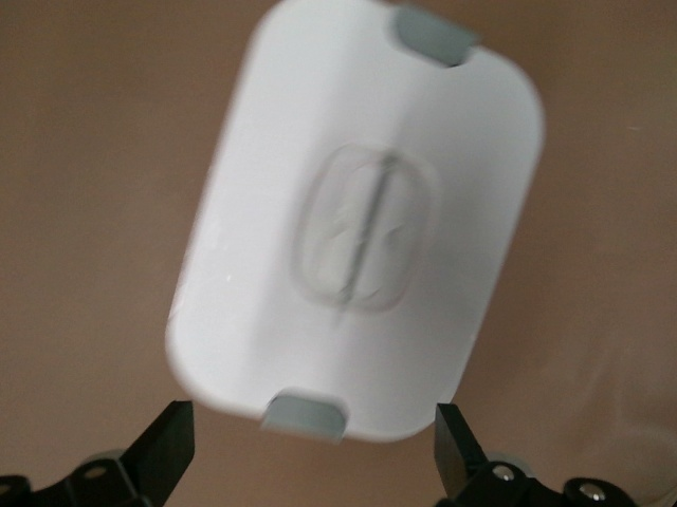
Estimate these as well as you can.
Q: Compute the depth of the clip @ (304, 412) in camera coordinates. I need it in cm. Tell me briefly.
A: Roughly 31.8 cm.
Q: Length of the straight line joining the clip @ (304, 412) and the surface at (368, 82)? I need it in cm. Tell me briefly.
A: Around 25.7 cm, point to point.
Q: how far away is the lid @ (316, 157) from the camera in this shot
I need it in cm. Tell me briefly.
A: It's 30.7 cm away.
Q: Out of the surface at (136, 470) and the surface at (368, 82), which is closer in? Tell me briefly.
A: the surface at (136, 470)
